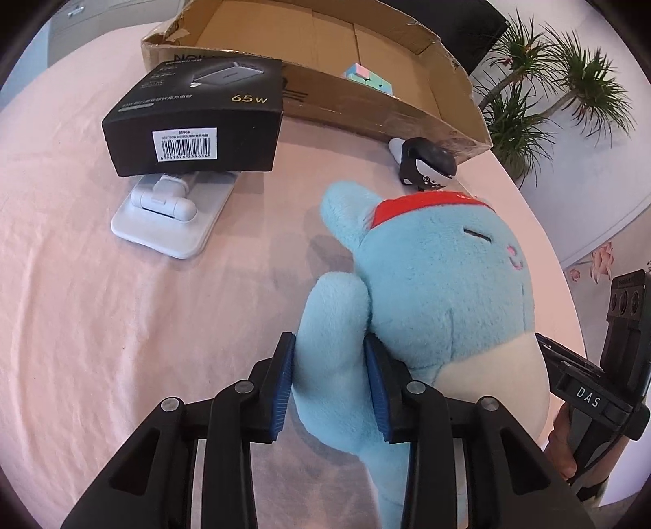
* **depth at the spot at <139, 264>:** 11.7 centimetres.
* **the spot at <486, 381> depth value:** 6.9 centimetres.
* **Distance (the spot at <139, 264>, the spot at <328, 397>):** 12.4 centimetres.
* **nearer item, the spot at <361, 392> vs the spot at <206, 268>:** The spot at <361, 392>.
